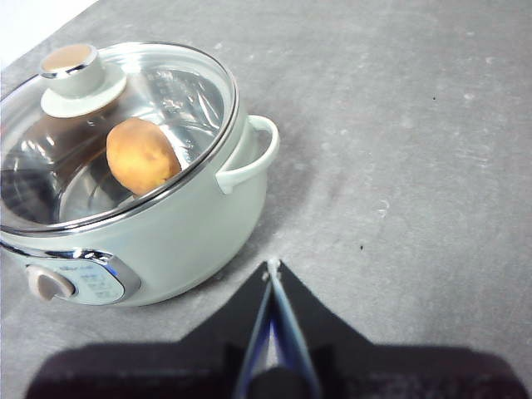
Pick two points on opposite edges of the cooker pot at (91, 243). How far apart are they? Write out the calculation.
Actual span ≈ 26.0 cm
Edges: (140, 42), (140, 304)
Span in the image = 304 − 42 = 262 px
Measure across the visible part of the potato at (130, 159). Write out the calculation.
Actual span ≈ 6.0 cm
Edges: (111, 171), (166, 138)
Span in the image = √((166 − 111)² + (171 − 138)²) = 64 px
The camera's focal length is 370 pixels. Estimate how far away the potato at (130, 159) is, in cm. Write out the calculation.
Distance = focal length × actual span ÷ span in the image = 370 × 6.0 ÷ 64 = 34.7 cm
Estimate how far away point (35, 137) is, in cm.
37.7
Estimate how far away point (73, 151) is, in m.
0.403
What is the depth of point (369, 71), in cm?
53.5
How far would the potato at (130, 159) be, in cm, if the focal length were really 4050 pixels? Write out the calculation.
Distance = focal length × actual span ÷ span in the image = 4050 × 6.0 ÷ 64 = 379.7 cm
